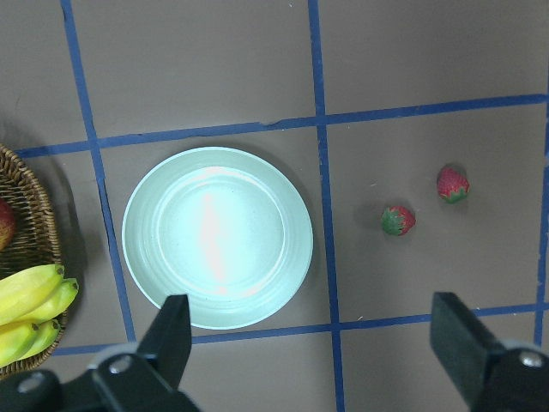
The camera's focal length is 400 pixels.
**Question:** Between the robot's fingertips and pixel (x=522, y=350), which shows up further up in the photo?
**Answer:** In the photo, the robot's fingertips appear further up.

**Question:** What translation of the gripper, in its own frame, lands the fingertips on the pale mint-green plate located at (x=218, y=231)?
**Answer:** Move 3.4 inches left, 1.8 inches down and 10.6 inches forward.

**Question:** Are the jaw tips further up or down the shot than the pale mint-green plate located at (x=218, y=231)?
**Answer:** In the shot, the jaw tips appear further down.

